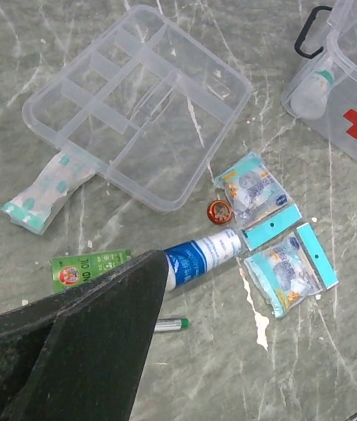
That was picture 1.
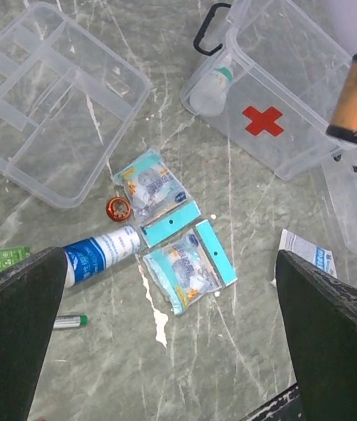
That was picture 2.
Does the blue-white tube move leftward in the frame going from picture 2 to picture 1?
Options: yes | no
no

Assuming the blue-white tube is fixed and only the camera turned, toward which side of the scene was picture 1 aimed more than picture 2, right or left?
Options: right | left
left

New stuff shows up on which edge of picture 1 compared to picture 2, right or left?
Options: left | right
left

